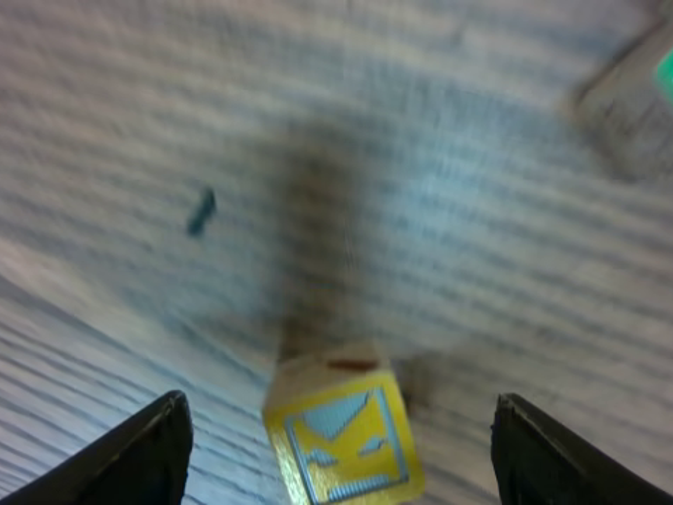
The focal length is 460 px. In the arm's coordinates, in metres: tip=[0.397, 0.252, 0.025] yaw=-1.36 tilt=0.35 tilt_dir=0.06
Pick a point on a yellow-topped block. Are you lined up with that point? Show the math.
Yellow-topped block: pixel (335, 420)
Going straight down, the gripper lands at: (338, 413)
Error right in the image ≈ 0.000 m
Error up in the image ≈ -0.001 m
Image right, in the arm's axes = (cos(yaw), sin(yaw)) = (cos(-1.36), sin(-1.36)) = (0.209, -0.978)
Image up, in the arm's axes = (-sin(yaw), cos(yaw)) = (0.978, 0.209)
Move = error right × image right + error up × image up = 0.000 × (0.209, -0.978) + (-0.001) × (0.978, 0.209) = (-0.001, 0.000) m
Target = tip + move = (0.397, 0.252) + (-0.001, 0.000) = (0.396, 0.252) m
Length of the move = √((-0.001)² + 0.000²) = 0.001 m
Lined up (within 0.02 m)? 0.001 < 0.02, so yes
